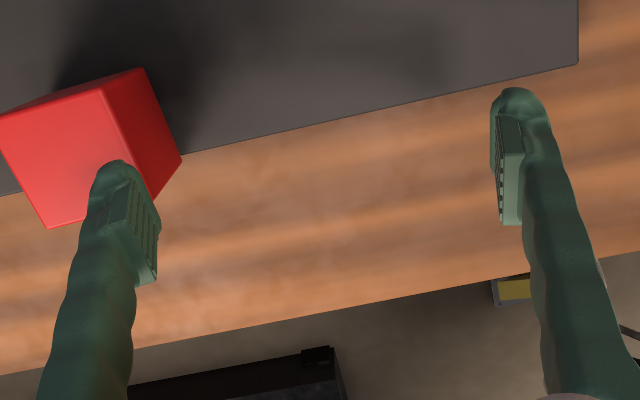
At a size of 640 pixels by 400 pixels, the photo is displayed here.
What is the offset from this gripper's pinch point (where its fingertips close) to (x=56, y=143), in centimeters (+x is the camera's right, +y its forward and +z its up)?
(-10.1, 1.0, 0.8)

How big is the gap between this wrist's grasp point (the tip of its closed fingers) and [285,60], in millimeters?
71

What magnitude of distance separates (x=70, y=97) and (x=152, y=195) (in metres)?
0.05

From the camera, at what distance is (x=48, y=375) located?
97 millimetres

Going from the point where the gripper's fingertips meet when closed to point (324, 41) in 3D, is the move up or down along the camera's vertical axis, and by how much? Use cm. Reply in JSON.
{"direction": "up", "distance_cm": 5.9}

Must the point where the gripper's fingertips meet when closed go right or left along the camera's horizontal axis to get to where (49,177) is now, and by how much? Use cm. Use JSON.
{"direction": "left", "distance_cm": 10.7}

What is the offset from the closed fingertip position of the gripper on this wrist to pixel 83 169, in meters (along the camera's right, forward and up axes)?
(-0.093, 0.014, -0.001)

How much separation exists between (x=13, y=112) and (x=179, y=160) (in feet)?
0.24

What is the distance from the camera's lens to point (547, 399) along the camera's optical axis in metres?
0.07

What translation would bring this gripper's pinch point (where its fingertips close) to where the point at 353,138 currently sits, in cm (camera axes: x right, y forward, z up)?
(2.0, 8.6, 2.0)

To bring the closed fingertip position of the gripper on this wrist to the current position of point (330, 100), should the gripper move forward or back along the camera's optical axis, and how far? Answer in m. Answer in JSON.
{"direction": "forward", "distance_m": 0.054}

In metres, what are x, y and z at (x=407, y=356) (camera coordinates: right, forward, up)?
(0.243, 1.322, -0.435)

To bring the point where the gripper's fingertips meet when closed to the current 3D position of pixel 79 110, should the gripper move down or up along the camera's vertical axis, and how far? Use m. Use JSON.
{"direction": "up", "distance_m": 0.020}

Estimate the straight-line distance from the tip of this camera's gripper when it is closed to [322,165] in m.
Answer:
0.09

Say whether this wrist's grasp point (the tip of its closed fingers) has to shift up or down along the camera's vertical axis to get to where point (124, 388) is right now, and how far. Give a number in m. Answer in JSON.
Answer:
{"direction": "down", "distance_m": 0.058}

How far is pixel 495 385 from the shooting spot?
137.1cm

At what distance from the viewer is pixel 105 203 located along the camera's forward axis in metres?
0.16

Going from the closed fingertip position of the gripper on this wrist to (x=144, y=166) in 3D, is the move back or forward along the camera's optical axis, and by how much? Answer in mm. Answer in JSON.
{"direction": "forward", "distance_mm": 20}

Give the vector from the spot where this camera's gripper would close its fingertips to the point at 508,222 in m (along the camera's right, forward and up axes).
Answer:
(0.059, -0.032, -0.021)

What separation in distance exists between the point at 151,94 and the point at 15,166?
0.07m
